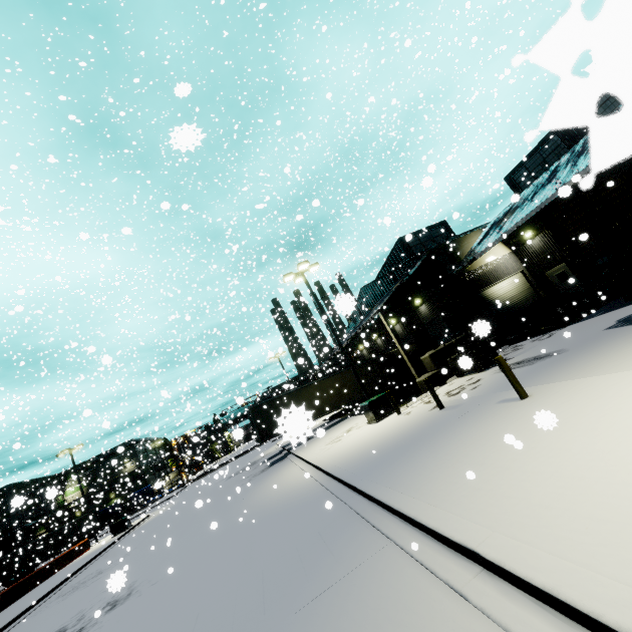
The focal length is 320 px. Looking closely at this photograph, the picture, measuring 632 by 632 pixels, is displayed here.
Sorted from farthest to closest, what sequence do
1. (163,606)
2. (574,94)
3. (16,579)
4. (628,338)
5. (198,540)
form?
(16,579) > (198,540) > (628,338) > (163,606) > (574,94)

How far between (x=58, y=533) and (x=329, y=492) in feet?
190

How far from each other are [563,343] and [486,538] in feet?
38.8

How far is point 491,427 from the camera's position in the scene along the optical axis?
24.1 feet

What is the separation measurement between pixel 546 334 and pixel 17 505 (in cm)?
2026

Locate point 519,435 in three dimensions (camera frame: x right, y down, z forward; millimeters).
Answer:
(3901, 2300, 6153)

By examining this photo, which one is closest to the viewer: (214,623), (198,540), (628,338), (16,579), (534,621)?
(534,621)

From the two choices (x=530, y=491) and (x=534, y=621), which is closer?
(x=534, y=621)

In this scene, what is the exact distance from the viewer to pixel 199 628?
235 inches

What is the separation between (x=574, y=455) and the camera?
15.0ft

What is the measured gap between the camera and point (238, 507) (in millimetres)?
15129

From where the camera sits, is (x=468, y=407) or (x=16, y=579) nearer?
(x=468, y=407)

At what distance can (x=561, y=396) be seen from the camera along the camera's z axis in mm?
6978

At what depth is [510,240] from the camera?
2341 cm

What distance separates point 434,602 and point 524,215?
17364 mm

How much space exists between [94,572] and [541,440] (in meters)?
24.1

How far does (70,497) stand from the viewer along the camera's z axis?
73.3m

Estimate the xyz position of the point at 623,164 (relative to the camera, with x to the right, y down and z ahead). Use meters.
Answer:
(15.69, -7.75, 16.29)

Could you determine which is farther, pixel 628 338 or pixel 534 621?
pixel 628 338

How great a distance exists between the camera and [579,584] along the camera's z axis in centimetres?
268

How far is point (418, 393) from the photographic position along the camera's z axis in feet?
83.0

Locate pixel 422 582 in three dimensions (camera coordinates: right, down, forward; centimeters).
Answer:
(137, 342, 413)

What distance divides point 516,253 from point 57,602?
33.5 m
